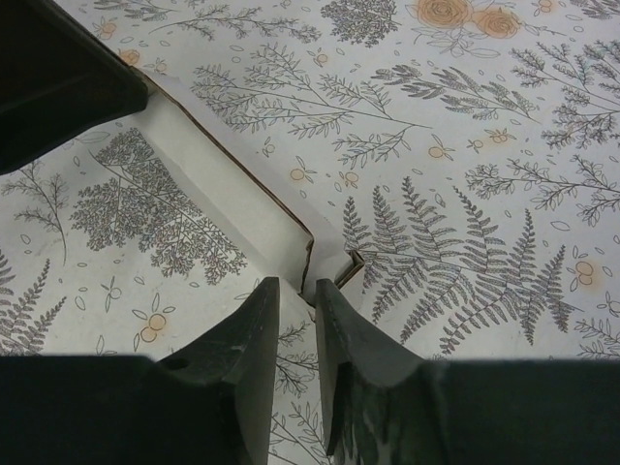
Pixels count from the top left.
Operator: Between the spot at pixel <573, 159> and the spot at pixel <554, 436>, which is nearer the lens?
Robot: the spot at pixel <554, 436>
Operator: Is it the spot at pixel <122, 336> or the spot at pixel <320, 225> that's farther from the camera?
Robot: the spot at pixel <122, 336>
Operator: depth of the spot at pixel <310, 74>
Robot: 11.6 inches
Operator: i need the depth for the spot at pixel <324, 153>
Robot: 10.6 inches
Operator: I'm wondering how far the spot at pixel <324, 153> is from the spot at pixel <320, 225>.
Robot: 4.8 inches
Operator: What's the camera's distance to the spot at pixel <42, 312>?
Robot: 9.2 inches
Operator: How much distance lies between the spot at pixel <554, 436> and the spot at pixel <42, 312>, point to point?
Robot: 10.6 inches
